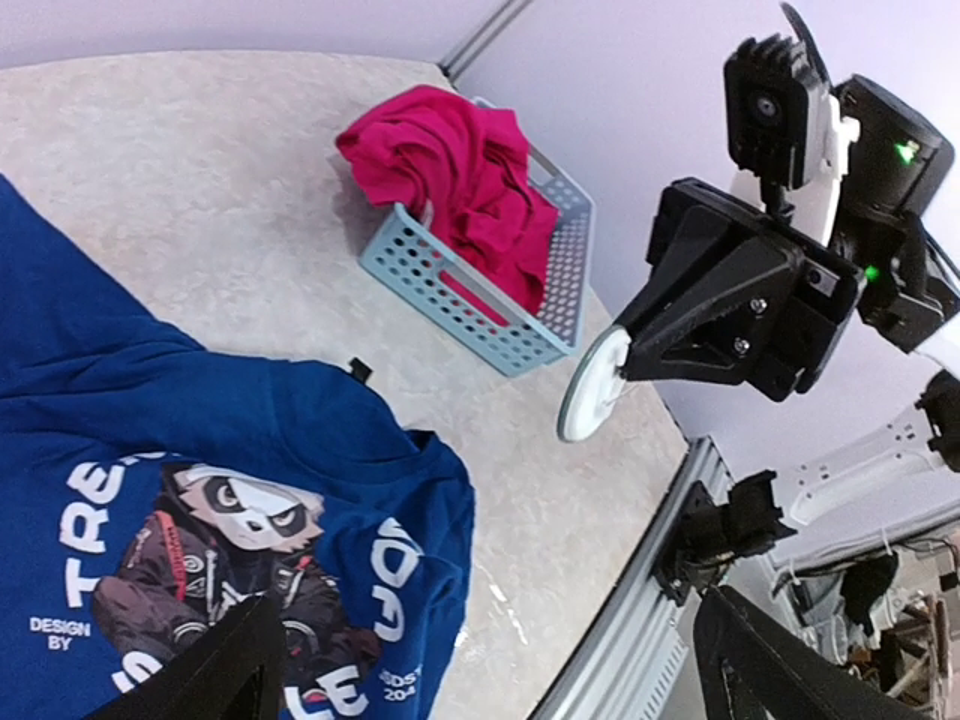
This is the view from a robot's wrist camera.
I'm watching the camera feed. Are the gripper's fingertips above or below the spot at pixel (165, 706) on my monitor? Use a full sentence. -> In the image, the gripper's fingertips are above the spot at pixel (165, 706).
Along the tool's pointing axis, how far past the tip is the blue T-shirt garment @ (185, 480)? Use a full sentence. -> Counting only the direction the gripper points, the blue T-shirt garment is ahead of the jaw tips by 13 cm.
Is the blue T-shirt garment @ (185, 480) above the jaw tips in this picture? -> Yes.
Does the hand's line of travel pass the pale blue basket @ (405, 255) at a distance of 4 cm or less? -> no
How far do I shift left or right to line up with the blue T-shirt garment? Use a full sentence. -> The lateral move that lines the hand up with the blue T-shirt garment is 16 cm left.
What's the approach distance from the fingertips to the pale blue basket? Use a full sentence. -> The forward distance from the fingertips along the gripper's pointing direction to the pale blue basket is 37 cm.
